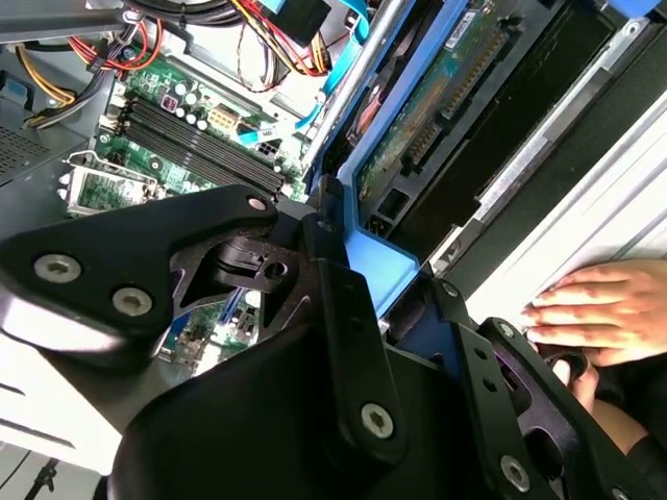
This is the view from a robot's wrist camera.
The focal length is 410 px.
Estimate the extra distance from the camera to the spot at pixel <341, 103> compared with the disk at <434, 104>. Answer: approx. 6.1 centimeters
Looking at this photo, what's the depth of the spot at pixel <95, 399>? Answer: approx. 6.3 centimeters
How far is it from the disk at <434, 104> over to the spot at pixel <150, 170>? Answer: approx. 28.8 centimeters
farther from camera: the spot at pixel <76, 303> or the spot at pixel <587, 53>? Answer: the spot at pixel <587, 53>
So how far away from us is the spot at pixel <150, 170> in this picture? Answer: approx. 34.6 centimeters
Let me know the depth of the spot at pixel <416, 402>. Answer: approx. 8.1 centimeters
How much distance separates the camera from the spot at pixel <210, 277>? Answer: approx. 10.5 centimeters
